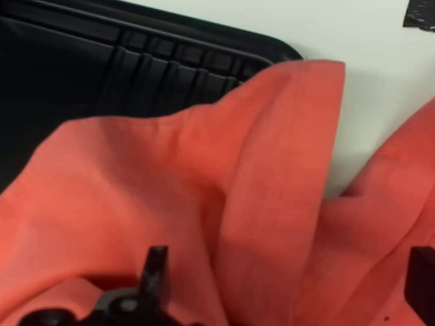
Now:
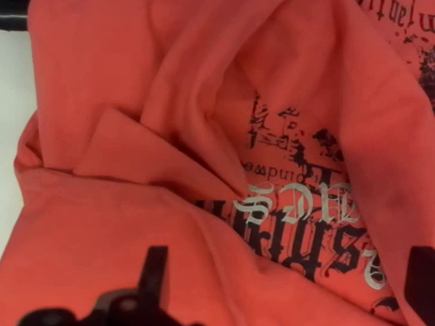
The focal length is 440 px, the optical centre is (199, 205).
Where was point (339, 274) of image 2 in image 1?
out of view
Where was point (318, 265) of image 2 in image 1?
out of view
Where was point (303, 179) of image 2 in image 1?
out of view
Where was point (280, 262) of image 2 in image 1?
out of view
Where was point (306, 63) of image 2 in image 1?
out of view
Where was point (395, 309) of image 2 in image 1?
out of view
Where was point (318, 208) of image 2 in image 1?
out of view
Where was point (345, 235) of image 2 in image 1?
out of view
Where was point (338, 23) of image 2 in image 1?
out of view
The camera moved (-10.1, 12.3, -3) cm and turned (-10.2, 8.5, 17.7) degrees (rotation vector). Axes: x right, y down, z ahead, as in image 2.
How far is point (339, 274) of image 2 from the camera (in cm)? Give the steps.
In image 1: out of view, so can't triangulate
Estimated depth ≈ 27.5 cm
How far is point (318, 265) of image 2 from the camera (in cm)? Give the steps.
In image 1: out of view, so can't triangulate
Estimated depth ≈ 27.4 cm
